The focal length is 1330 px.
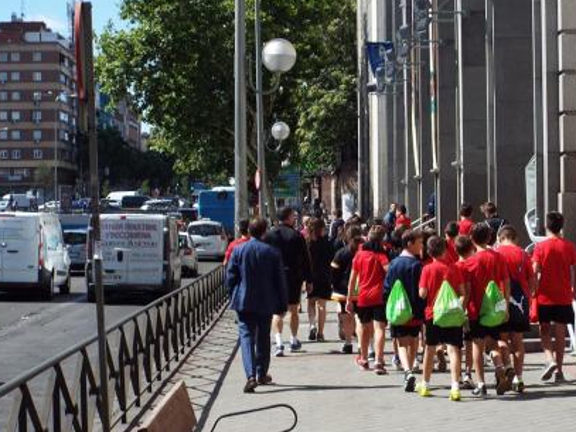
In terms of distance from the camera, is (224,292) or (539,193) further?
(224,292)

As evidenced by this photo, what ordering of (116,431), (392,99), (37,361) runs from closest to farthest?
(116,431), (37,361), (392,99)

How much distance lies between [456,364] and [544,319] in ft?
4.70

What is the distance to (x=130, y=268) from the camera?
30294mm

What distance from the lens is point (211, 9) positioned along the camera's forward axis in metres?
61.8

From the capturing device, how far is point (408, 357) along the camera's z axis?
1354 cm

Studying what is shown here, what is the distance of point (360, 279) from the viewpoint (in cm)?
1542

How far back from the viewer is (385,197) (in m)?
49.7

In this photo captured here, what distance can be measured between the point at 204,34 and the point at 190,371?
4722 cm

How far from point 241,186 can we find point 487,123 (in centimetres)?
501

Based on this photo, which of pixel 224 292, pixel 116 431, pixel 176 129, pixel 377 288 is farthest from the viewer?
pixel 176 129

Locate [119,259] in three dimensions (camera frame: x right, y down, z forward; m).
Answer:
(-3.82, 0.99, 30.32)

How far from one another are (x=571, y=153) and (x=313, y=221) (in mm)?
3659

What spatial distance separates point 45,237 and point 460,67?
1077 centimetres

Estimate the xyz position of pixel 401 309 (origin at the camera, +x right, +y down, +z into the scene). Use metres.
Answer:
(1.16, 0.96, 13.60)

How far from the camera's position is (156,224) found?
30.6m

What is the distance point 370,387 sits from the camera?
13.7 meters

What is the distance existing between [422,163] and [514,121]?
1103 cm

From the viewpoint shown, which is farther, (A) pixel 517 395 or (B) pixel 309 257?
(B) pixel 309 257

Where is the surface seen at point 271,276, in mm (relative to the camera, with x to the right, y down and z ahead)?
(-171, 614, 13425)

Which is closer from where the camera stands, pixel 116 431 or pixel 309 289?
pixel 116 431

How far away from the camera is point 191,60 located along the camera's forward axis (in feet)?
202

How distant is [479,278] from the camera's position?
1278cm
